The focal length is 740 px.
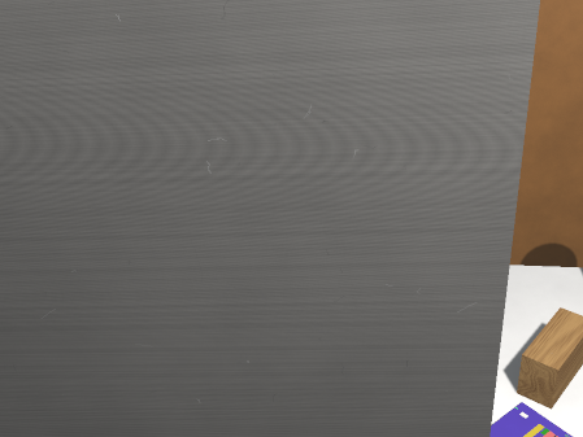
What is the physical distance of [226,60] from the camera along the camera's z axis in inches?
8.92

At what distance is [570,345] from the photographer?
1.940 ft

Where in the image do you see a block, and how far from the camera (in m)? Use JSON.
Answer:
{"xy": [555, 357], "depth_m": 0.581}

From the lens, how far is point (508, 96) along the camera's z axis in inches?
8.88

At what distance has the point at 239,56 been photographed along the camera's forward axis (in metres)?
0.226

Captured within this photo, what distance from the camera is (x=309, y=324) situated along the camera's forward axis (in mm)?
280

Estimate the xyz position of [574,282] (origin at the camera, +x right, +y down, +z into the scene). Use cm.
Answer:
(28.7, 6.4, 73.2)

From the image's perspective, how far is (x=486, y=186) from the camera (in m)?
0.242

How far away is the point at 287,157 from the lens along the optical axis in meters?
0.243

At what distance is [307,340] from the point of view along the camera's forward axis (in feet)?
0.933

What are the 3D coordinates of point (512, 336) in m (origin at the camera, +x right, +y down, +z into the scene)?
(0.205, 0.110, 0.671)
